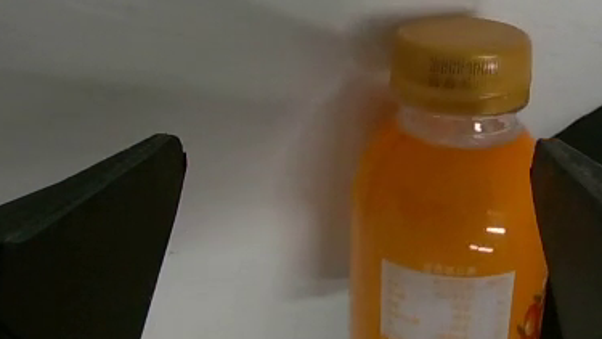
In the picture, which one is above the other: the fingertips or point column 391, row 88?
point column 391, row 88
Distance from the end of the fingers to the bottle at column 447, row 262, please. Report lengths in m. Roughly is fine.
0.04
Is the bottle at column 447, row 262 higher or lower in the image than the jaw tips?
lower
